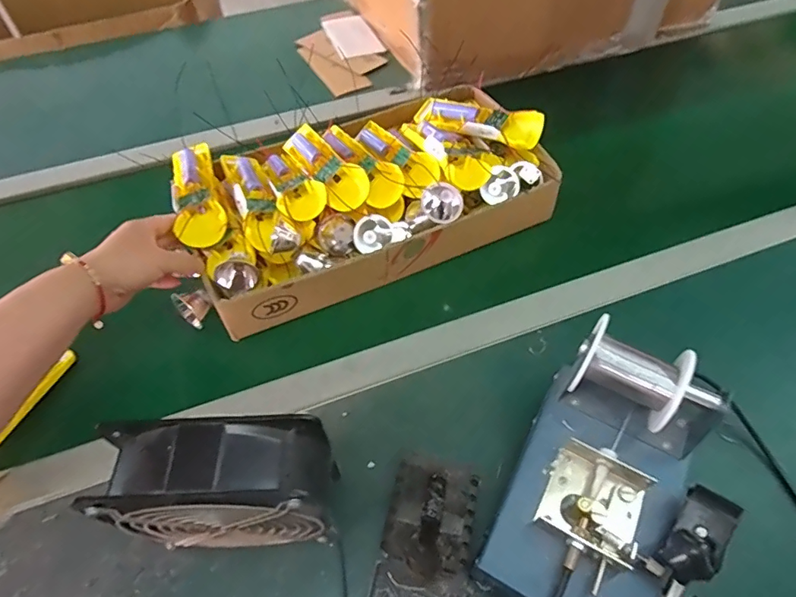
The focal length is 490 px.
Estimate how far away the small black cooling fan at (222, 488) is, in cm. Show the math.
Endpoints: (72, 502), (329, 492)
Physical span ≈ 18.2 cm
Span in pixels = sqrt((329 - 72)^2 + (502 - 492)^2) = 257 px
Depth = focal length * physical span / span in pixels = 490 * 18.2 / 257 = 34.7 cm
